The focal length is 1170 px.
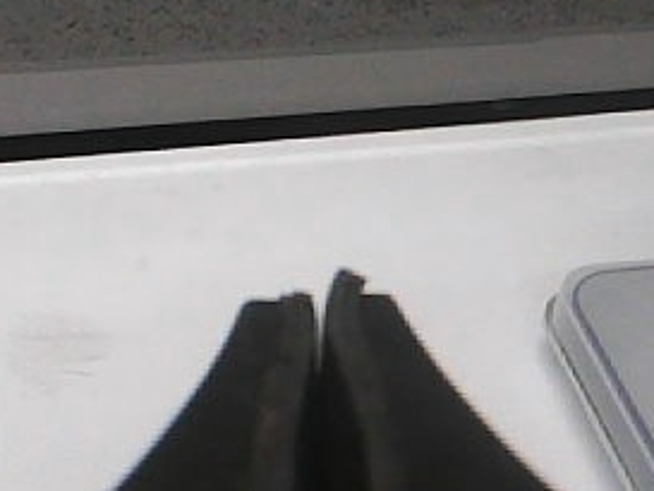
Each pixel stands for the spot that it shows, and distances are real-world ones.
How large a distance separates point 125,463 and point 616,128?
1.080 feet

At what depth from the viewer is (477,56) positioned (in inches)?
23.66

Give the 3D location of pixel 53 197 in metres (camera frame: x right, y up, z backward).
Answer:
(-0.128, 0.023, -0.552)

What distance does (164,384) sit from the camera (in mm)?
466

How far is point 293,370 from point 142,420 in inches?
13.94

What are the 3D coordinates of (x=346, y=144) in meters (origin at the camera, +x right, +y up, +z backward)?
(0.010, 0.051, -0.599)

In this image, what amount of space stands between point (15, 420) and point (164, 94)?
19.0cm

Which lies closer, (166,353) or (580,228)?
(166,353)

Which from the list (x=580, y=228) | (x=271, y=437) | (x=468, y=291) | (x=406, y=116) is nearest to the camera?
(x=271, y=437)

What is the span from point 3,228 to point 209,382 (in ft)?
1.471

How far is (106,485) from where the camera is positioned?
42.7 centimetres

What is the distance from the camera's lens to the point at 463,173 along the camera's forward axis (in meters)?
0.586

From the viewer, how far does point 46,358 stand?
47.3 cm

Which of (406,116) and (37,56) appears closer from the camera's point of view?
(37,56)

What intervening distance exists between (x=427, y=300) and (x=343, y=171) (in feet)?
0.320

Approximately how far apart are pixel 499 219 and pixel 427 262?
5.0 cm

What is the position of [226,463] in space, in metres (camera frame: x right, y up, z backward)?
(-0.007, -0.016, -0.089)

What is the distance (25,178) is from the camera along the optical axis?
22.13 inches

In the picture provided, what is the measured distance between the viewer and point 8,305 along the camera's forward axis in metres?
0.494

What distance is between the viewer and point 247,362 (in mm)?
109

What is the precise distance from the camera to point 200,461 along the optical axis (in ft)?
0.293

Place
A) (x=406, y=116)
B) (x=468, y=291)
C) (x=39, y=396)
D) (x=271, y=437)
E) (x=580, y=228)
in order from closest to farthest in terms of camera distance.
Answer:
1. (x=271, y=437)
2. (x=39, y=396)
3. (x=468, y=291)
4. (x=580, y=228)
5. (x=406, y=116)
